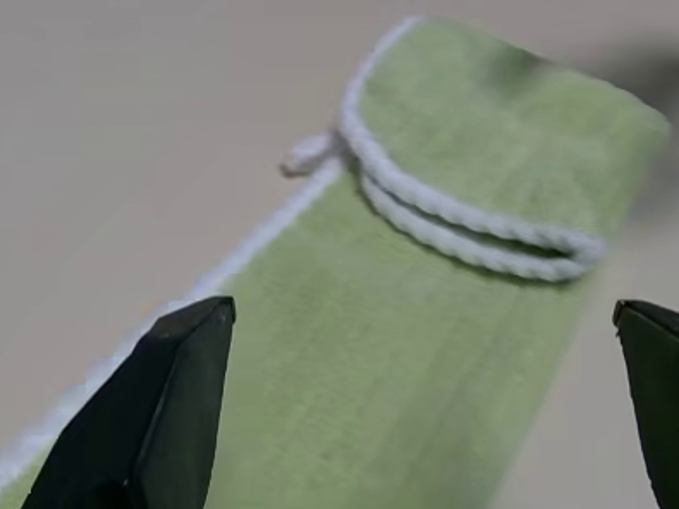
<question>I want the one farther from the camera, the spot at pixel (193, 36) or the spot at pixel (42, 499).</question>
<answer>spot at pixel (193, 36)</answer>
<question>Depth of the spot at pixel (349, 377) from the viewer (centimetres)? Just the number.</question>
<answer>21.0</answer>
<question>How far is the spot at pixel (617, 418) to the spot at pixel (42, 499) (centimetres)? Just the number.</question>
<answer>19.0</answer>
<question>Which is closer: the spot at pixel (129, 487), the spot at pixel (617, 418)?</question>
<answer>spot at pixel (129, 487)</answer>
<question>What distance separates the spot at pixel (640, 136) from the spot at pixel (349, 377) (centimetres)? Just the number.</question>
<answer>18.7</answer>
